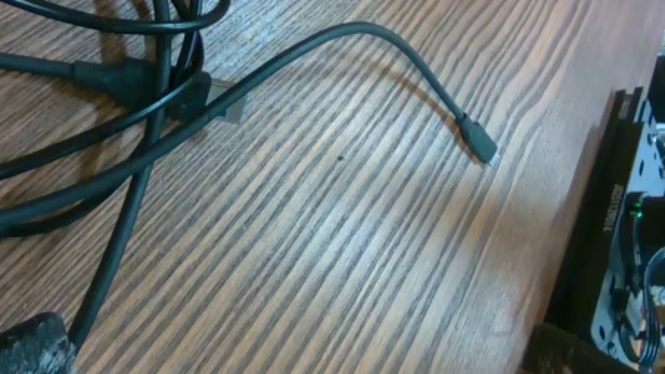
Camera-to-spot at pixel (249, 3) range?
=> 0.168 m
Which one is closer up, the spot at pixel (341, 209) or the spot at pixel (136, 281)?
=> the spot at pixel (136, 281)
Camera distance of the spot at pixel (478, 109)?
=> 0.272 m
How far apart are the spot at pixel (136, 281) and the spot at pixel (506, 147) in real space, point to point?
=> 0.229 m
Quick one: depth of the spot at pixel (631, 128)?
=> 0.389 m
